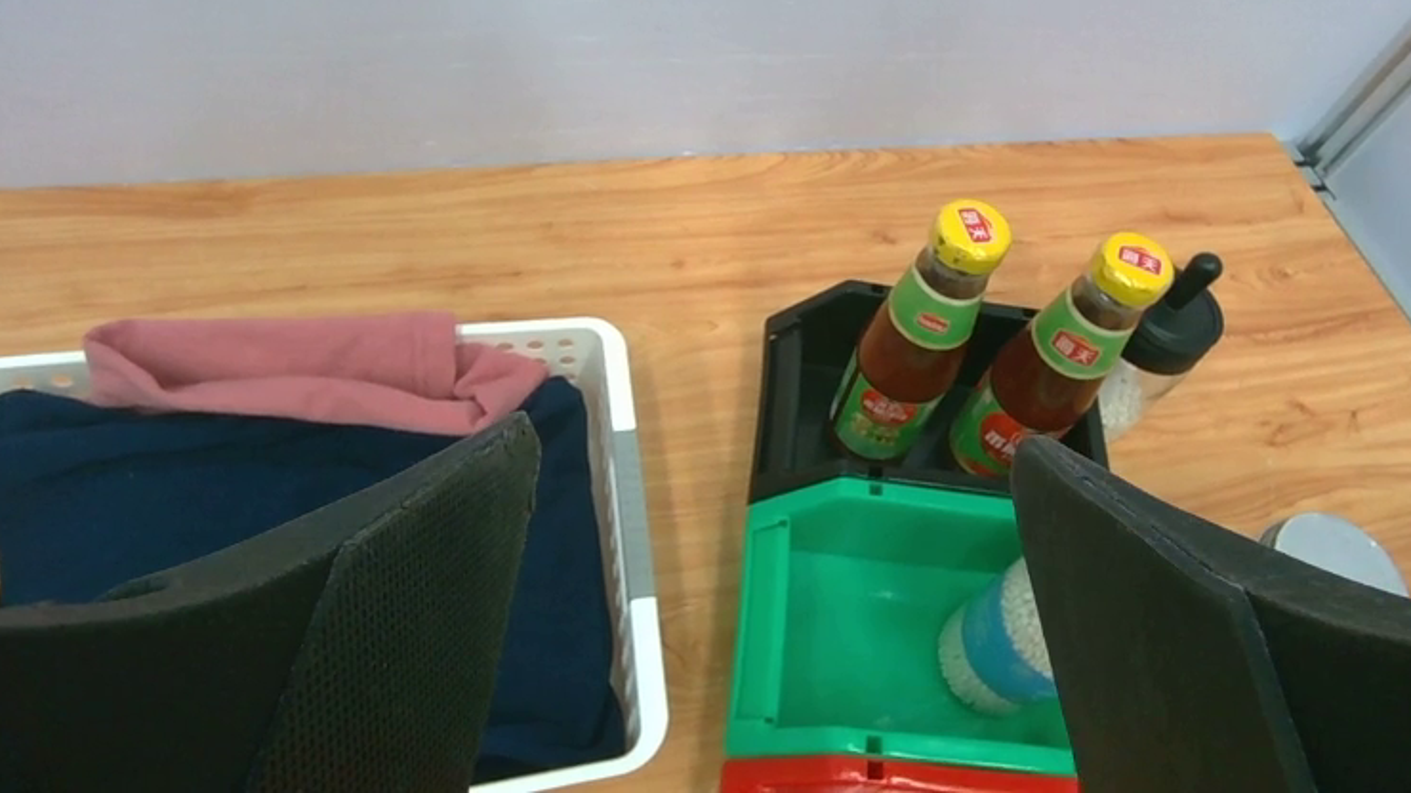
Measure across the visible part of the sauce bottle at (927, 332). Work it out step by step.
Physical span: about 4.3 cm
Opposite edges: (881, 310), (963, 350)
Apparent span = sqrt((963 - 881)^2 + (350 - 310)^2) = 91 px
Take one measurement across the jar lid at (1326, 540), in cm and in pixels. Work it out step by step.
Physical span: about 5.1 cm
Opposite edges: (1281, 522), (1399, 571)
Apparent span = sqrt((1399 - 1281)^2 + (571 - 522)^2) = 128 px
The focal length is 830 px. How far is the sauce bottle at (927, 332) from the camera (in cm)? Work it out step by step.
Distance = focal length * physical span / apparent span = 830 * 4.3 / 91 = 39.2 cm
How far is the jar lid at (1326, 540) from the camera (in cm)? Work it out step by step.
Distance = focal length * physical span / apparent span = 830 * 5.1 / 128 = 33.1 cm
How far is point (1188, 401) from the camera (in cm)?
55.2
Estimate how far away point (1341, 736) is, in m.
0.064
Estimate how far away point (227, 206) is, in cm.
51.6
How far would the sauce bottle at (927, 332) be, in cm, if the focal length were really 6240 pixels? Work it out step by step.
Distance = focal length * physical span / apparent span = 6240 * 4.3 / 91 = 294.9 cm
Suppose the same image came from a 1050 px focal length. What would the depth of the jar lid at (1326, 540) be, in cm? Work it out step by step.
Distance = focal length * physical span / apparent span = 1050 * 5.1 / 128 = 41.8 cm
